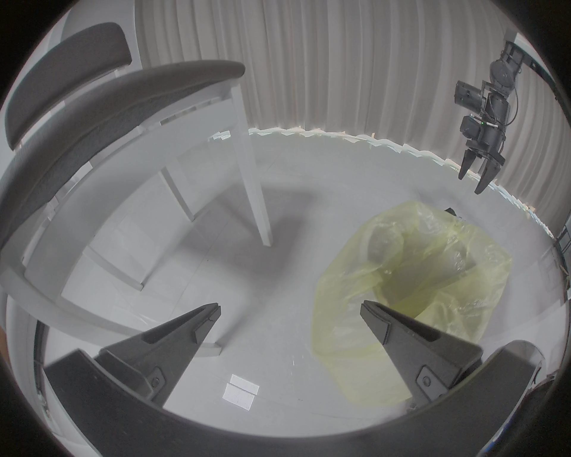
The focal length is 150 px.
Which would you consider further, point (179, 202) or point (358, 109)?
point (358, 109)

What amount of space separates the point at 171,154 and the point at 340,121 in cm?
126.1

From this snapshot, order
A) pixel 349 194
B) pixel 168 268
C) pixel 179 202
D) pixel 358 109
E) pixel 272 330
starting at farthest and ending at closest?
pixel 358 109 > pixel 349 194 > pixel 179 202 > pixel 168 268 > pixel 272 330

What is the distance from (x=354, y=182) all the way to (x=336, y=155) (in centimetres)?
29.8

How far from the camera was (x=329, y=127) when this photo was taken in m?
1.05

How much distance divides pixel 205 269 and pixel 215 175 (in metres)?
0.60

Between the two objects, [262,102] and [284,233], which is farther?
[262,102]

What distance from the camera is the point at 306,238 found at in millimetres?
494

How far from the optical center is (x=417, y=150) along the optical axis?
921 millimetres

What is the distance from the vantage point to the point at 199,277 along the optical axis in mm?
426

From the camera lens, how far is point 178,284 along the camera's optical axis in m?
0.41

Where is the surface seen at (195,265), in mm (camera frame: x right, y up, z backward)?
(-297, -121, -453)

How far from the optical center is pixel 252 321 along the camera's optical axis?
34.3cm

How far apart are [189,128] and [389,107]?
52.26 inches

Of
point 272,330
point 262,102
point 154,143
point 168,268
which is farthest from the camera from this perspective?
point 262,102

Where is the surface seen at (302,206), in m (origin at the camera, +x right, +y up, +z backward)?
(0.061, 0.085, -0.587)

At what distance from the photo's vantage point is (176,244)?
51.3 centimetres

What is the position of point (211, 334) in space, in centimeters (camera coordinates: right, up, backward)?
(-19.6, -27.6, -33.0)

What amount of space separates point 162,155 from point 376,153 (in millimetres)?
1135

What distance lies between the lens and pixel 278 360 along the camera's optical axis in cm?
28.3

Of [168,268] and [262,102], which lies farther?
[262,102]

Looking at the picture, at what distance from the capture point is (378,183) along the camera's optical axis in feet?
2.18

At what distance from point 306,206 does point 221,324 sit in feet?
1.57
